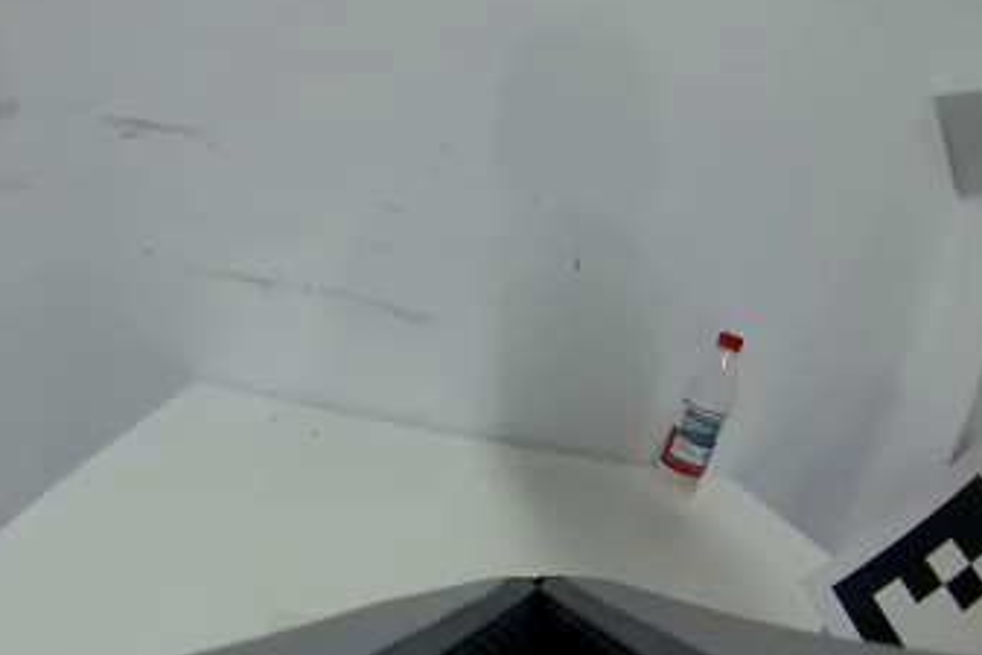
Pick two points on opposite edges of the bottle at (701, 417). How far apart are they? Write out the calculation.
Real size ≈ 19.9 cm
Opposite edges: (678, 473), (735, 336)
Size in the image = √((735 - 678)² + (473 - 336)²) = 148 px
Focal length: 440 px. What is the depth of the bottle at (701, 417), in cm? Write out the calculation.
Depth = focal length × real size / size in the image = 440 × 19.9 / 148 = 59.2 cm
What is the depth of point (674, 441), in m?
0.573
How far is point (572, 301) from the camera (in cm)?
59.0
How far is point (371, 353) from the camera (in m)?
0.538
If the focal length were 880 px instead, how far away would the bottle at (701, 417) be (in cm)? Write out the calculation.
Depth = focal length × real size / size in the image = 880 × 19.9 / 148 = 118.3 cm
